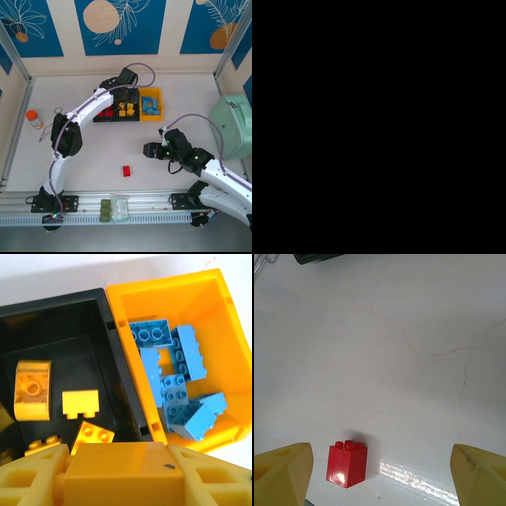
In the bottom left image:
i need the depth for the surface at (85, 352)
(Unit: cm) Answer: It's 23.7 centimetres away.
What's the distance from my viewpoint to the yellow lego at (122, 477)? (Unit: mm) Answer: Roughly 63 millimetres.
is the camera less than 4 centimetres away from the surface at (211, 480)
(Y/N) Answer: N
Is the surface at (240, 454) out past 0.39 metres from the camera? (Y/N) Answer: N
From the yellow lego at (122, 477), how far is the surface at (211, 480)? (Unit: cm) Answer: I'd say 3.3 centimetres.
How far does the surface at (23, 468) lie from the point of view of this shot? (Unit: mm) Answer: It's roughly 70 millimetres from the lens.
